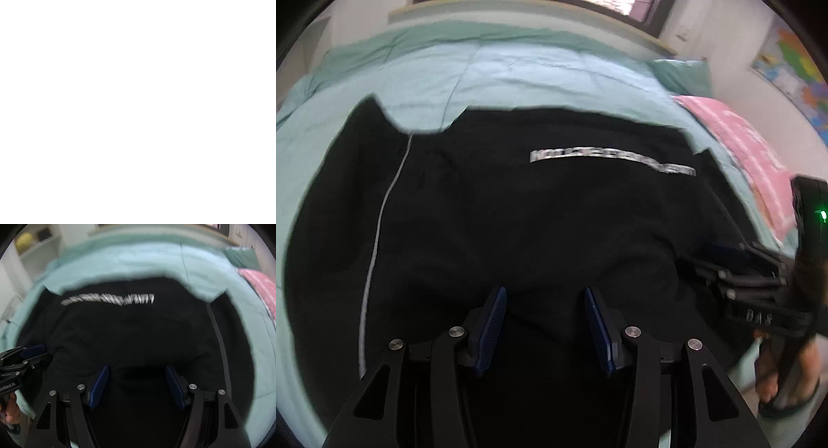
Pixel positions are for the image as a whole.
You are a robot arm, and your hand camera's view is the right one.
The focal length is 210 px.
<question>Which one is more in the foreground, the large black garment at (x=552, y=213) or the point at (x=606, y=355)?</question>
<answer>point at (x=606, y=355)</answer>
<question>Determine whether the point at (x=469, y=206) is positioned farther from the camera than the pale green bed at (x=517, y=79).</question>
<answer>nope</answer>
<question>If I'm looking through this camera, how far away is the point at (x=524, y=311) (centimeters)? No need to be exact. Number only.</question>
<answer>11</answer>
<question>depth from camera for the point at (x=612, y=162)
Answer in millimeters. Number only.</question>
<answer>149</answer>
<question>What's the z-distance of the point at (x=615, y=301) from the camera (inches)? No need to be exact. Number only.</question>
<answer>5</answer>
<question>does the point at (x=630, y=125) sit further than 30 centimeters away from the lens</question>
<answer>nope</answer>
